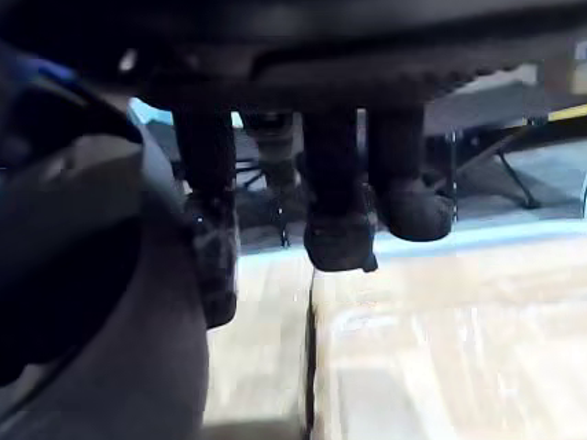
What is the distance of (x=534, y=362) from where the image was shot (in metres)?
0.26

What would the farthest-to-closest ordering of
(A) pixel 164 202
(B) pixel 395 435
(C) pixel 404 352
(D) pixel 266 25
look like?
(C) pixel 404 352, (B) pixel 395 435, (A) pixel 164 202, (D) pixel 266 25

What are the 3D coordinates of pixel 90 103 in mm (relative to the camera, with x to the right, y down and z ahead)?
(-30, -17, 59)

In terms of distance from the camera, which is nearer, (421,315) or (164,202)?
(164,202)

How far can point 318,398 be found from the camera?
0.835 ft

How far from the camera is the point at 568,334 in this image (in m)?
0.27

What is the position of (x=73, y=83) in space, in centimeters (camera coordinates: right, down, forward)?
(-3.1, -1.9, 5.7)

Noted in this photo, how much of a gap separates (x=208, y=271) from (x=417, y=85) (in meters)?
0.06

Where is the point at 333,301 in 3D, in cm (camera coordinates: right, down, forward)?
(3.1, 6.4, 33.3)

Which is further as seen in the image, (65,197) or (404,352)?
(404,352)

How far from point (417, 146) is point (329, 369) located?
20.6 centimetres

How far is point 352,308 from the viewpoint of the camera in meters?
0.32

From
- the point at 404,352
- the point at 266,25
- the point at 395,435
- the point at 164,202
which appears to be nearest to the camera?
the point at 266,25

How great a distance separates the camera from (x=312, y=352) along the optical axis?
0.29 metres

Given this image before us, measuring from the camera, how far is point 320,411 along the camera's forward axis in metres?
0.25

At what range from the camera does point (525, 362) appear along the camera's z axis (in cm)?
26.1

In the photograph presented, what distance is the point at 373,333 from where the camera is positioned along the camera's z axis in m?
0.30

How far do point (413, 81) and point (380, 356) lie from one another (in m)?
0.24

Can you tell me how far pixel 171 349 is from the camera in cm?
8.0

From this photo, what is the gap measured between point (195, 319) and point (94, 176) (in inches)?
1.53

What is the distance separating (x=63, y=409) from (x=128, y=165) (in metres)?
0.04

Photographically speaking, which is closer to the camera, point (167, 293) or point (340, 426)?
point (167, 293)

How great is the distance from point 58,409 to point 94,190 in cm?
3.4
